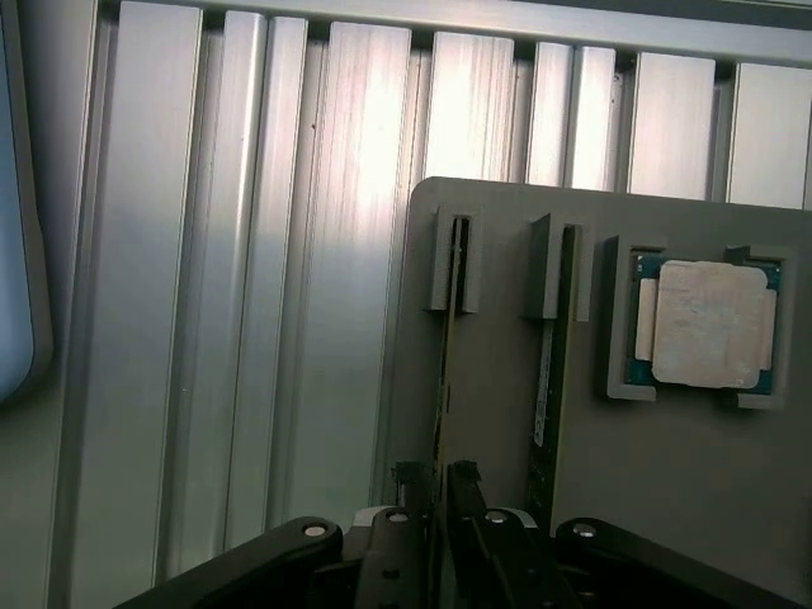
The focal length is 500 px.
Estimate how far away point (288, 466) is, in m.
0.187
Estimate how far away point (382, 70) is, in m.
0.190
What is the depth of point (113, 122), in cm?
18.6
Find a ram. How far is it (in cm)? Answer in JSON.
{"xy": [445, 344], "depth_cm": 16.4}
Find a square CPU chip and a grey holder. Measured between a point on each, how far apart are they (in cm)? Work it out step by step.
Square CPU chip: at (709, 325), depth ~ 17.2 cm
Grey holder: at (508, 430), depth ~ 18.2 cm
Offset across the image ~ 7.8 cm
Depth offset = 18.2 - 17.2 = 1.0 cm
Straight-line distance = sqrt(offset across the image**2 + depth offset**2) = sqrt(7.8**2 + 1.0**2) = 7.9 cm
